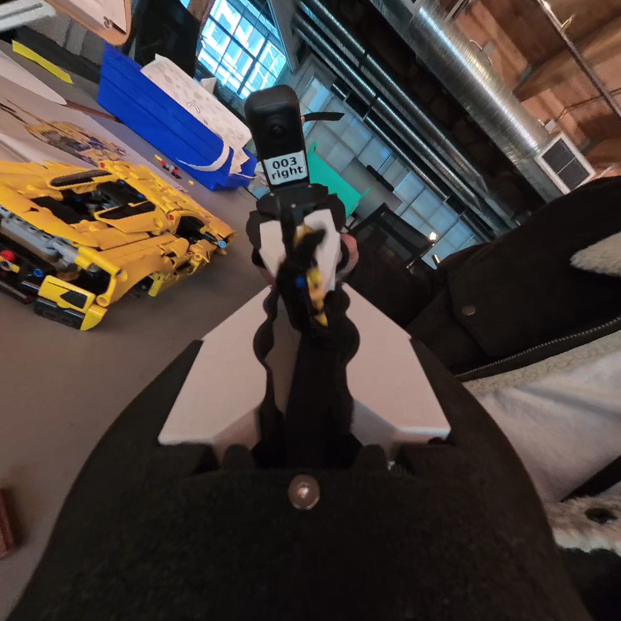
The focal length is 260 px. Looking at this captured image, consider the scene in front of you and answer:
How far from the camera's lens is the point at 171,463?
58 mm

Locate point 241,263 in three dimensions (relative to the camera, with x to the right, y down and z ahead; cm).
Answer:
(-10.8, -7.3, 40.7)

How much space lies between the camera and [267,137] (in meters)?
0.23

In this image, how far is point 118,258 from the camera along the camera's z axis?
17.0cm

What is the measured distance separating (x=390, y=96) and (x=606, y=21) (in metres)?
3.01

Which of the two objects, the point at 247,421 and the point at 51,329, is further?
the point at 51,329

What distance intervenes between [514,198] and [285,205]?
6187 millimetres

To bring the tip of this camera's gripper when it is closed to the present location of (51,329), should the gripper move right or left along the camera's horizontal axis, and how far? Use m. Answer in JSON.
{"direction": "left", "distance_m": 0.157}

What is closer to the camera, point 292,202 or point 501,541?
point 501,541

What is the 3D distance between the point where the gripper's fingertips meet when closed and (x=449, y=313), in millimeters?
257

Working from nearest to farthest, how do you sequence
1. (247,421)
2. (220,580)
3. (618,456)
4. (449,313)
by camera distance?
(220,580), (247,421), (618,456), (449,313)

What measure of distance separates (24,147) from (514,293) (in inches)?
20.07

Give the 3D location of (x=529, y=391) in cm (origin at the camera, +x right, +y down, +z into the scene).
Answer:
(21.9, 8.1, 26.0)

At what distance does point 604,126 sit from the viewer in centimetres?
304.8

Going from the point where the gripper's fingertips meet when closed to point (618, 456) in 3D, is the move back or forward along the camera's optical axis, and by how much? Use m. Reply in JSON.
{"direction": "forward", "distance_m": 0.046}

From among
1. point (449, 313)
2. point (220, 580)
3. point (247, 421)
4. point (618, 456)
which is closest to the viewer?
point (220, 580)

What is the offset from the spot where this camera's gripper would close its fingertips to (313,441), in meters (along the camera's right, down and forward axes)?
(0.003, 0.117, 0.051)

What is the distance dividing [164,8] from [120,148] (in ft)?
4.00

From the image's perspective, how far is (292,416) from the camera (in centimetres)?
22.0

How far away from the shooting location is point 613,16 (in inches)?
88.81

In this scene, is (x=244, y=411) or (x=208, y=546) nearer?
(x=208, y=546)

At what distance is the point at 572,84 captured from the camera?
2.90 meters

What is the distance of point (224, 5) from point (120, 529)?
23.975 ft

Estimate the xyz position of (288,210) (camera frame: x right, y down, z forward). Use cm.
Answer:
(-1.1, -5.0, 13.0)

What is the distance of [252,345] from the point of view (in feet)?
0.30

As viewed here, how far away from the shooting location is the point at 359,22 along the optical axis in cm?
417.2

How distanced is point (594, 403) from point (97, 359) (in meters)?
0.39
